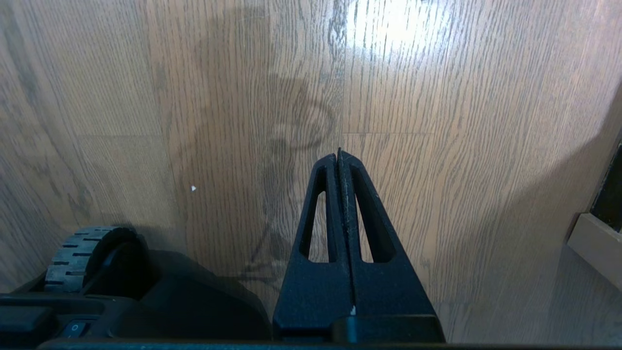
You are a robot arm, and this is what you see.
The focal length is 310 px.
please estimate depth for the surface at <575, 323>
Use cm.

roughly 56.7 centimetres

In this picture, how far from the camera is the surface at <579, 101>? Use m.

roughly 0.403 metres

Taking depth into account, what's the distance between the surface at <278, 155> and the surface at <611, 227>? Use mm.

roughly 484 millimetres

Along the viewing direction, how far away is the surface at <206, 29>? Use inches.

roughly 15.3 inches

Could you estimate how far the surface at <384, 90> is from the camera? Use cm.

roughly 41.1 centimetres

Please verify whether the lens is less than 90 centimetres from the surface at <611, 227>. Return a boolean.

true

